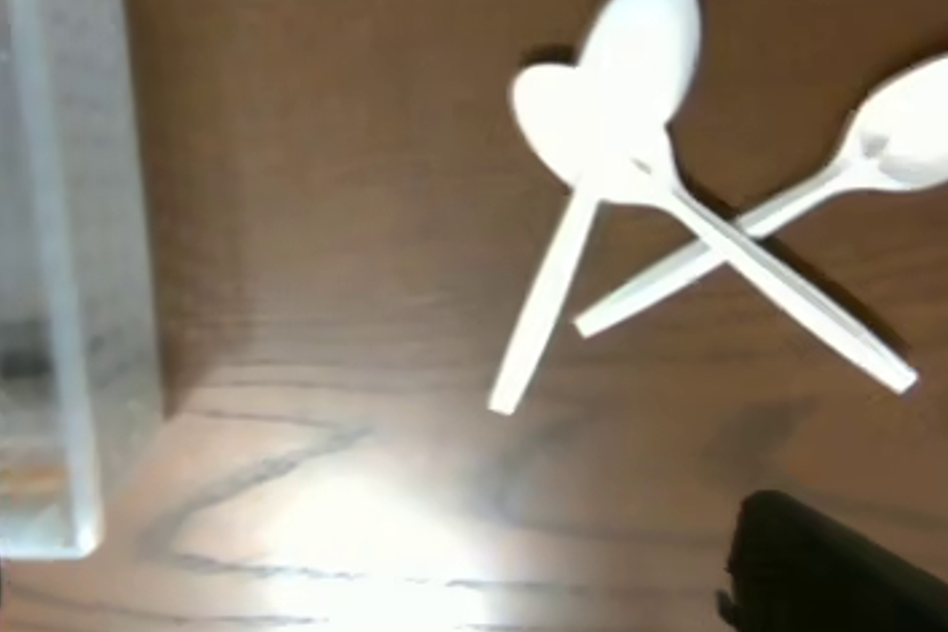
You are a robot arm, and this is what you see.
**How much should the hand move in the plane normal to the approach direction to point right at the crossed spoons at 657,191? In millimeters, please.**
110 mm right, 40 mm down.

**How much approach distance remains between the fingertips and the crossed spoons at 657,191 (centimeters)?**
22.0 cm.

